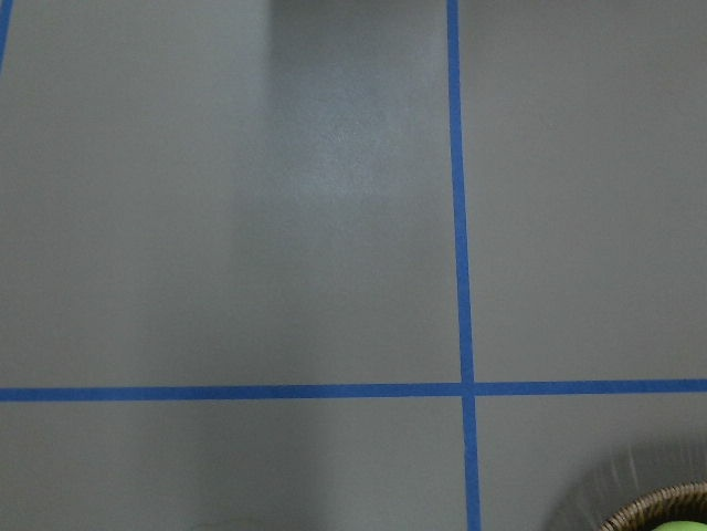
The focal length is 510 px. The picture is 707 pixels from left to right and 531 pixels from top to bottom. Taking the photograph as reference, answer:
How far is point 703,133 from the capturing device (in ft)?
1.44

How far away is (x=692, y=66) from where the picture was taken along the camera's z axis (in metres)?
0.45

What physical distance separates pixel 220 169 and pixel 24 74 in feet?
0.63

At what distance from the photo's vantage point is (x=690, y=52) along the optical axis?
0.46m

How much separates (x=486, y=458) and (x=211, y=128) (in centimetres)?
34.3

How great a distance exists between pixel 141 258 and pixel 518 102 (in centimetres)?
34.1

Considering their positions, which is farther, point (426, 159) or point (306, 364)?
point (426, 159)

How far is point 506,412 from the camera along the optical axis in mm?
387

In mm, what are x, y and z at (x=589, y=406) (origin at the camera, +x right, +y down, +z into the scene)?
(180, 109, 389)

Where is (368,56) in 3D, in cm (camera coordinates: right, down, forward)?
(1.3, -18.1, 44.8)

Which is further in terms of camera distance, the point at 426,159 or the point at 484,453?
the point at 426,159

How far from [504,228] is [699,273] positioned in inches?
6.40

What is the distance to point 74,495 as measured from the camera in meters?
0.37

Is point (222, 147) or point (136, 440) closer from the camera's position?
point (136, 440)

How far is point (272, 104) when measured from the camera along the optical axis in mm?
436

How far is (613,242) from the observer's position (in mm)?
417

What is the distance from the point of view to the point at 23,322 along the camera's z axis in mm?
393

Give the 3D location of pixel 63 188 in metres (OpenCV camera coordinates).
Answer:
(-0.237, -0.061, 0.416)

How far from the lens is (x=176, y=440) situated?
0.38 m

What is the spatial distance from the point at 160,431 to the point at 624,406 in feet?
1.15

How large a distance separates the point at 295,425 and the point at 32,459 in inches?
7.62
